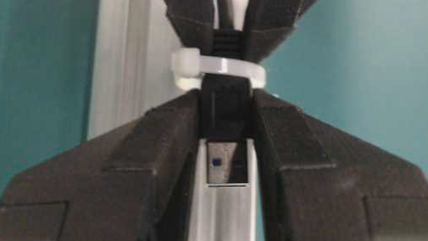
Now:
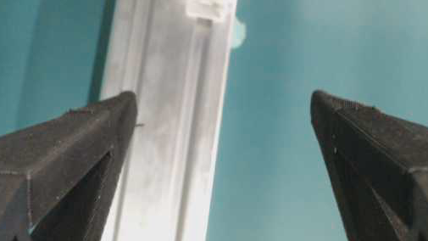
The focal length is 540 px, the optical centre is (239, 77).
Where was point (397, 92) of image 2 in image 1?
out of view
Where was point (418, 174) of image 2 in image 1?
on the gripper
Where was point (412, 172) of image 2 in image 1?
on the gripper
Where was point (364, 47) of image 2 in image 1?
out of view
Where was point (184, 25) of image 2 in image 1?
out of view
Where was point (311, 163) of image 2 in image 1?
out of view
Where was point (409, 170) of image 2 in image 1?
on the gripper
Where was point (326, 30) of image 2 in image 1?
out of view
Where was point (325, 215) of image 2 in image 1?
out of view
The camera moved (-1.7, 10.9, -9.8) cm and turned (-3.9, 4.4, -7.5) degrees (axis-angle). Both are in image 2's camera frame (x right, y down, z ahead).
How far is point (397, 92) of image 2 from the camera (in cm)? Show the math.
Same point in image 1: out of view, so can't triangulate
Depth by eye: about 30.8 cm
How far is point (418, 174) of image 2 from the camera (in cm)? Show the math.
Same point in image 1: it moves with the camera, so can't triangulate
Depth by eye: about 8.5 cm
